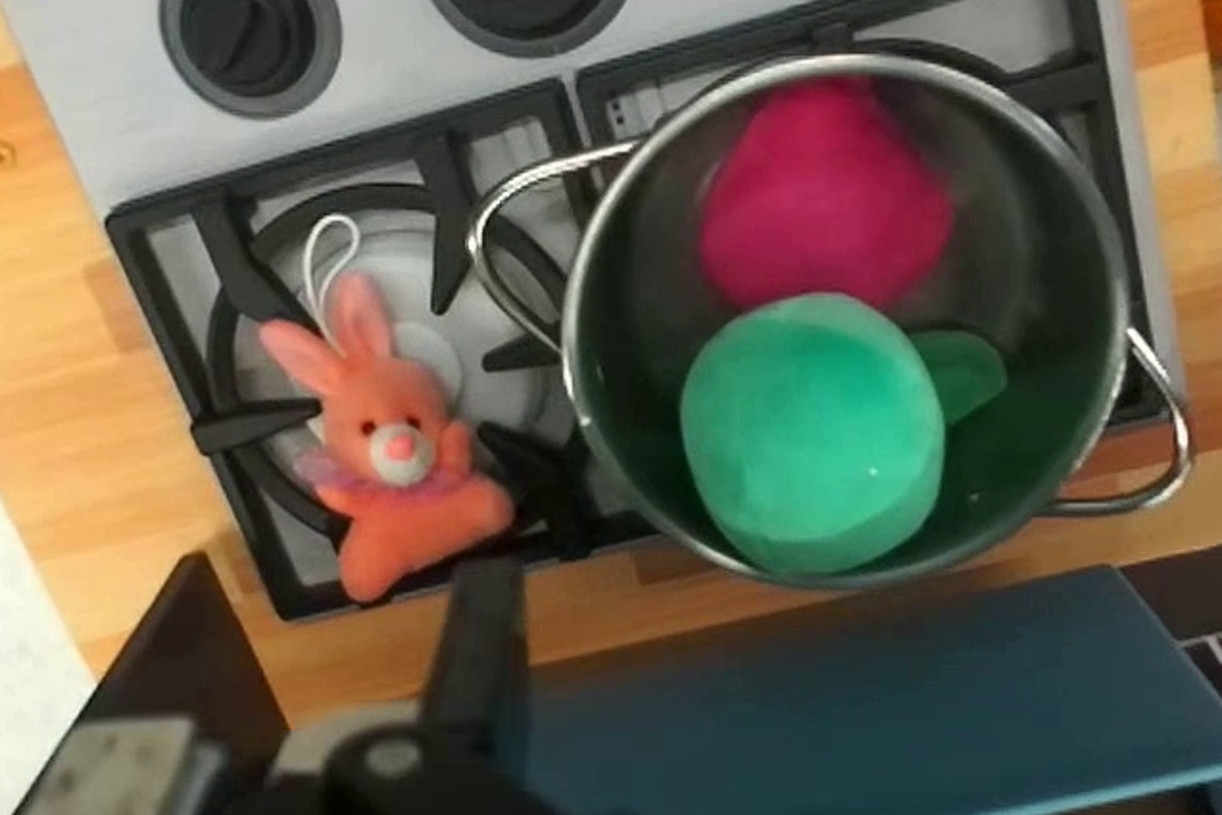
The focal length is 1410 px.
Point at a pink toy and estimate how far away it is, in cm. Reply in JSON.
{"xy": [823, 197], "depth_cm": 33.4}
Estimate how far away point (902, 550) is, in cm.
33.7
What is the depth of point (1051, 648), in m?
0.36
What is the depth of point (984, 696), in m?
0.34
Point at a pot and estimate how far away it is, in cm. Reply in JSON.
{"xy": [1036, 227], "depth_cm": 34.6}
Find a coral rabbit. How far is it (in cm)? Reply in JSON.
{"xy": [396, 441], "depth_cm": 39.7}
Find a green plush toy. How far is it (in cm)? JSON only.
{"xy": [813, 435], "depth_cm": 31.1}
